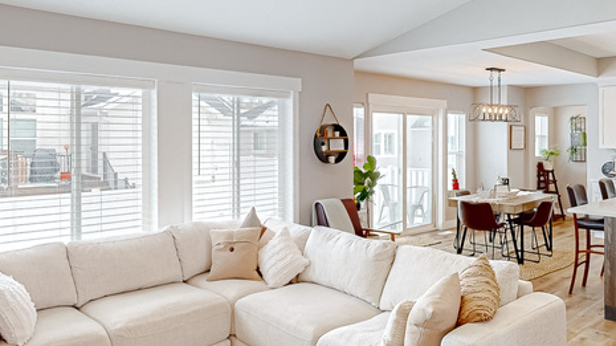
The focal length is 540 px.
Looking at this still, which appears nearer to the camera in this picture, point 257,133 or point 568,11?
point 568,11

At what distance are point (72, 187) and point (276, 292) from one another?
5.69 ft

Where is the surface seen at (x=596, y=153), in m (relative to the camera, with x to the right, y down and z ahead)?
(4.27, -0.32, 7.99)

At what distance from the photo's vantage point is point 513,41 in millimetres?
4449

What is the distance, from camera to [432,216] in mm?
8328

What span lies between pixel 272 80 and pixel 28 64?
218 centimetres

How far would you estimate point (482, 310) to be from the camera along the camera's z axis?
2.53 m

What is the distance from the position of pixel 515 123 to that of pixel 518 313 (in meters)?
7.02

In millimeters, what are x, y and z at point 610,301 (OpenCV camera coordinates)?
(2408, 1006, 4396)

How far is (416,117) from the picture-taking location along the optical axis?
8.07 m

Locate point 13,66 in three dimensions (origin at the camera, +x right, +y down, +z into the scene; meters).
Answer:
(-2.01, -0.73, 3.61)

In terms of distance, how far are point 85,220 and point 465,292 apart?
289cm

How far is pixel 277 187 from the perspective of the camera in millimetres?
5455

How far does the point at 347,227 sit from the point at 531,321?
10.3 ft

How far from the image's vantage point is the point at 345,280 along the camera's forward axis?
3.68 m

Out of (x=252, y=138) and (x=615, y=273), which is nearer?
(x=615, y=273)

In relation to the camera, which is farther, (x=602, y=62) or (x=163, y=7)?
(x=602, y=62)

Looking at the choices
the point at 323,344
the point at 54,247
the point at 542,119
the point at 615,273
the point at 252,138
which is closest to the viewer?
the point at 323,344

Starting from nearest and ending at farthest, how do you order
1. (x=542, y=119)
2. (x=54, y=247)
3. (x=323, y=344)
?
1. (x=323, y=344)
2. (x=54, y=247)
3. (x=542, y=119)

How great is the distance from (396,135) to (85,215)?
475 cm

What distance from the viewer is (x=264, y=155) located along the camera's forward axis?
5.33 meters

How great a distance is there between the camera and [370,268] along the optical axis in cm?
352

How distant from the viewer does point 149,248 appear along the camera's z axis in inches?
154
